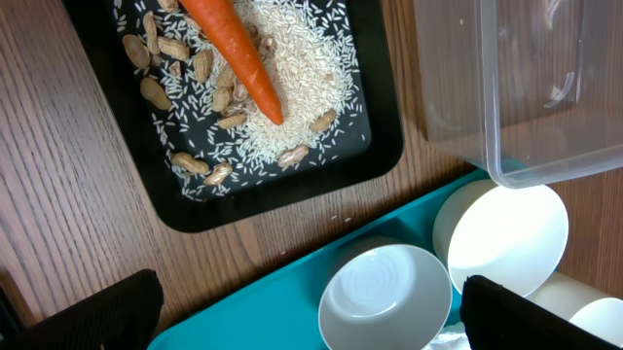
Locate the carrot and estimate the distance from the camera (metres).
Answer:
(238, 53), 0.208 metres

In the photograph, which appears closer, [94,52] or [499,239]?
[94,52]

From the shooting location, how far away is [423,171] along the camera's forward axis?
0.967ft

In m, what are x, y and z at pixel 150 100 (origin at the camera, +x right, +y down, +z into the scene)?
(-0.119, -0.055, 0.231)

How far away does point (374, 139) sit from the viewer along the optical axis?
0.27m

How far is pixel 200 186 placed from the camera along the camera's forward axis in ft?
0.84

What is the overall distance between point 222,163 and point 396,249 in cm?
17.7

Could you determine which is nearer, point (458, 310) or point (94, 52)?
point (94, 52)

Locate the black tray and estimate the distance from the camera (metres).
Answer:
(379, 155), 0.263 metres

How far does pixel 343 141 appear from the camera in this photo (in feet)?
0.88

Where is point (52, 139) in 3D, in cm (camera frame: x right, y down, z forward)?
(-19.2, -2.7, 23.0)

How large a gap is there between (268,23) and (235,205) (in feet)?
0.46

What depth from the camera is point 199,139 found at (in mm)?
246

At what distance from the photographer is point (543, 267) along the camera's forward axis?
0.29 m

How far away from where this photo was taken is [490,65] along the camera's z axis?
6.90 inches

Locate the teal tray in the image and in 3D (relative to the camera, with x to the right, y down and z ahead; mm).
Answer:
(263, 301), at (-46, 119, 296)

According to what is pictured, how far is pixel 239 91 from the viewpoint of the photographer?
0.764 ft

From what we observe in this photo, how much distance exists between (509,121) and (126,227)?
1.161 ft

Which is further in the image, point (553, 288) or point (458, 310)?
point (458, 310)

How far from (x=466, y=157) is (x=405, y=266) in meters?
0.13
